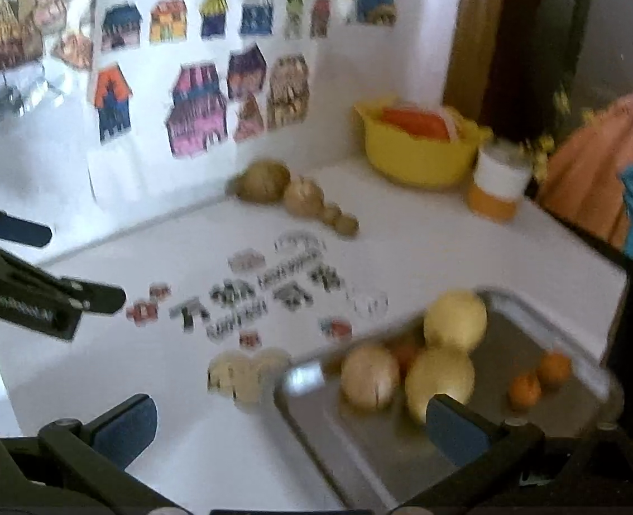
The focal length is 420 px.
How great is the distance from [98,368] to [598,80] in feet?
3.115

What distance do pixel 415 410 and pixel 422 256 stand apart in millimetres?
230

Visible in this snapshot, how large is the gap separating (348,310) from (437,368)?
0.127m

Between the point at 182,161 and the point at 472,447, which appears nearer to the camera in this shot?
the point at 472,447

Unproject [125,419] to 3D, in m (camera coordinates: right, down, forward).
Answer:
(-0.050, 0.042, 0.096)

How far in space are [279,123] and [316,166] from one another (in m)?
0.122

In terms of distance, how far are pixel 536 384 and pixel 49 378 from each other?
406 millimetres

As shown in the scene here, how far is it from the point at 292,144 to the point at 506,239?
327 millimetres

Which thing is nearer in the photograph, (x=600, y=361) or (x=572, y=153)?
(x=600, y=361)

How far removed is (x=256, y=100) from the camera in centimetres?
49.1

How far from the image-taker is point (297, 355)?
34.3 cm

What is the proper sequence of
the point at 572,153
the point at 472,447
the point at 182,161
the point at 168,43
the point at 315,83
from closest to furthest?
the point at 472,447
the point at 168,43
the point at 182,161
the point at 315,83
the point at 572,153

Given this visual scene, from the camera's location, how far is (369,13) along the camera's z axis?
1.841 feet

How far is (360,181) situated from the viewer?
623 millimetres

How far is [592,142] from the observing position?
2.354 feet

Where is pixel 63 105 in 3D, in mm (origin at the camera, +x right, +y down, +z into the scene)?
(-242, -155, 334)

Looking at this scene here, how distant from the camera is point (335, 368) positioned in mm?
329

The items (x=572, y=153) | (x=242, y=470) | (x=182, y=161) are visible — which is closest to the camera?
(x=242, y=470)

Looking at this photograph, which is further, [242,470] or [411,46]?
[411,46]

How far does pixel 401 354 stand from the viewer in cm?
33.7

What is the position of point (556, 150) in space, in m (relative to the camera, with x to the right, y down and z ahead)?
(0.521, -0.242, 0.780)

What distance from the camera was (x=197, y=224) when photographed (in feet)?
1.595

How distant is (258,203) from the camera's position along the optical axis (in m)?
0.537
